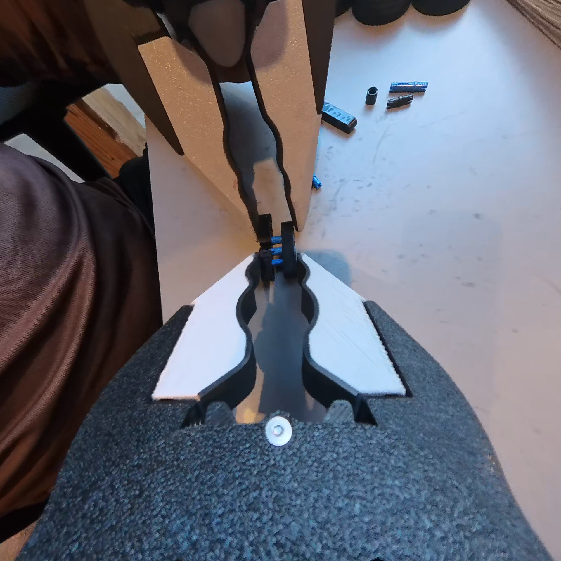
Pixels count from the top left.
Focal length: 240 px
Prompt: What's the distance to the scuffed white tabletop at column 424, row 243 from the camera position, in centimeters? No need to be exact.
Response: 14 centimeters.

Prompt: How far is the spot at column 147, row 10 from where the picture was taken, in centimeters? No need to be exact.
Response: 9 centimeters.

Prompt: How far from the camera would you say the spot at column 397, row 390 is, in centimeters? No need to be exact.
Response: 6 centimeters.

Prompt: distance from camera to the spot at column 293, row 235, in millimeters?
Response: 152 millimeters.

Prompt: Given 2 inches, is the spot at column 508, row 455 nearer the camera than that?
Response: No.

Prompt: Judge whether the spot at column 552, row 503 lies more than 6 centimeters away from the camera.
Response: Yes.

